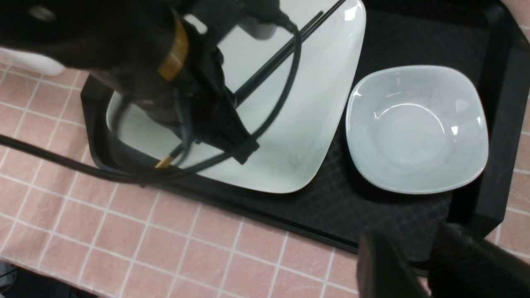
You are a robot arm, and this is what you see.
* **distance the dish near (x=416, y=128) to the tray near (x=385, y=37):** 11.1 cm
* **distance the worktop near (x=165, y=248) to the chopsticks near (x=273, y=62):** 23.5 cm
